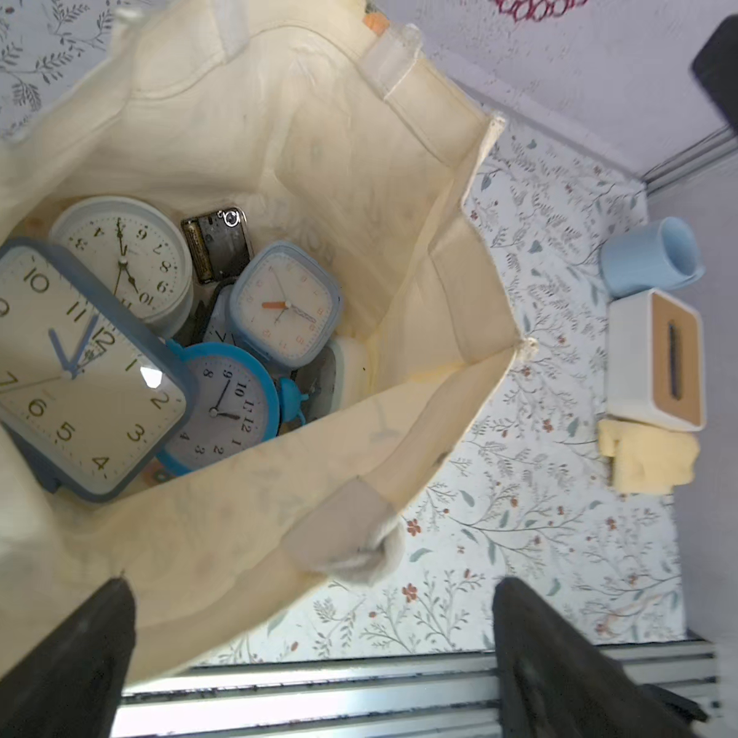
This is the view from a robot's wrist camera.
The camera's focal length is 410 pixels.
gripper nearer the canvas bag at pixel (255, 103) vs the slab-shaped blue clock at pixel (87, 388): slab-shaped blue clock
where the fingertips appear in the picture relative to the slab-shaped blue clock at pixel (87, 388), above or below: below
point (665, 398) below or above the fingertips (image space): above
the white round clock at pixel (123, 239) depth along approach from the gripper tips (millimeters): 244
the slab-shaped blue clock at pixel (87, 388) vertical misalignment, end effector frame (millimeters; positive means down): 38
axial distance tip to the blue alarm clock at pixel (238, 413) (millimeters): 214
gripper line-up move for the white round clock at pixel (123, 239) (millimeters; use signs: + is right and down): -141, -29
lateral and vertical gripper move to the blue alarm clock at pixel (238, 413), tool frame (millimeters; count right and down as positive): -64, 92
